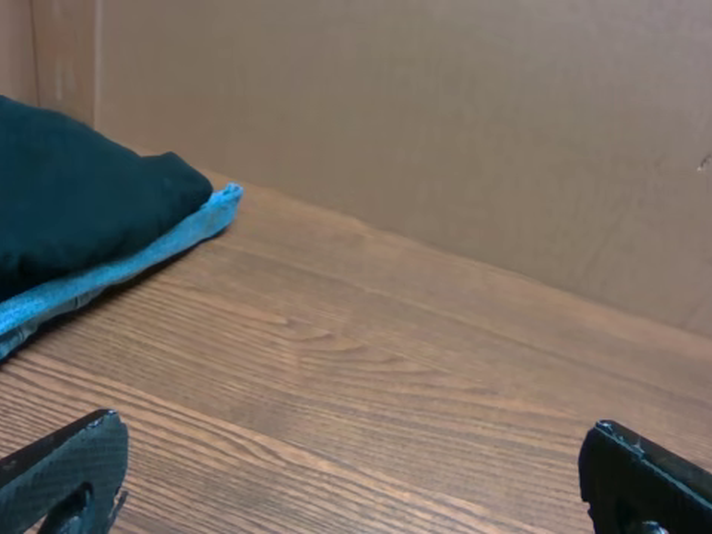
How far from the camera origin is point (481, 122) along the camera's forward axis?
55.1cm

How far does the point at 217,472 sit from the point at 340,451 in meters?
0.08

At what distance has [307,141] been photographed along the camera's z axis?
1.961ft

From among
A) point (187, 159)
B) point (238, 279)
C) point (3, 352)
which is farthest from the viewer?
point (187, 159)

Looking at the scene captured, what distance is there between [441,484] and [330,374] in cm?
11.1

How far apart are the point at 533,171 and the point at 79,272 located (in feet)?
1.57

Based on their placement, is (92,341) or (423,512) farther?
(92,341)

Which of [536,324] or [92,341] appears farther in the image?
[536,324]

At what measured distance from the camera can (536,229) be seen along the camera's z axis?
0.59 metres

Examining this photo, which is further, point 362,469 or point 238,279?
point 238,279

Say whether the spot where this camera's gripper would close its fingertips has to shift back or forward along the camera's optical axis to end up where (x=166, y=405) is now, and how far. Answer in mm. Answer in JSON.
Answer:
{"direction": "forward", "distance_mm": 205}

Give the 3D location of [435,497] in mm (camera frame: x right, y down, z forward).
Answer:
(49, 143, 296)

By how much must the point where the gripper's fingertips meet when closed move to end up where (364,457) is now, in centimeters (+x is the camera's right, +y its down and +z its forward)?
(0.6, 8.8, 21.3)

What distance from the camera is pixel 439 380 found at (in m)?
0.40

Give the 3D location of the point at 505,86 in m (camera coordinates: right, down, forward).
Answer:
(0.165, -0.199, 0.530)

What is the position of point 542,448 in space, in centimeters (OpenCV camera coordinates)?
(14.0, 13.7, 36.0)

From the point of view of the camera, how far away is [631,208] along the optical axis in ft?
1.85

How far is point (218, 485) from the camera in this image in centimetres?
26.4

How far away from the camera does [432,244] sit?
628 millimetres

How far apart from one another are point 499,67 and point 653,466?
20.61 inches

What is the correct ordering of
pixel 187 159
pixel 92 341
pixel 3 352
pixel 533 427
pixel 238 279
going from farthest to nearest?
1. pixel 187 159
2. pixel 238 279
3. pixel 533 427
4. pixel 92 341
5. pixel 3 352

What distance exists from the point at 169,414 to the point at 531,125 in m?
0.47

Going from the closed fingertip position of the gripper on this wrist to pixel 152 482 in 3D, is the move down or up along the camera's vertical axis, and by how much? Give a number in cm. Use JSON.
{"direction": "down", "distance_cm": 8.1}

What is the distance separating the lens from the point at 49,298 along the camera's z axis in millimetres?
297

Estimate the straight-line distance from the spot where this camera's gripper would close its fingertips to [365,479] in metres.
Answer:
0.22

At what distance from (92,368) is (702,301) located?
672 mm

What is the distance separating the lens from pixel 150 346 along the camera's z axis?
0.34 meters
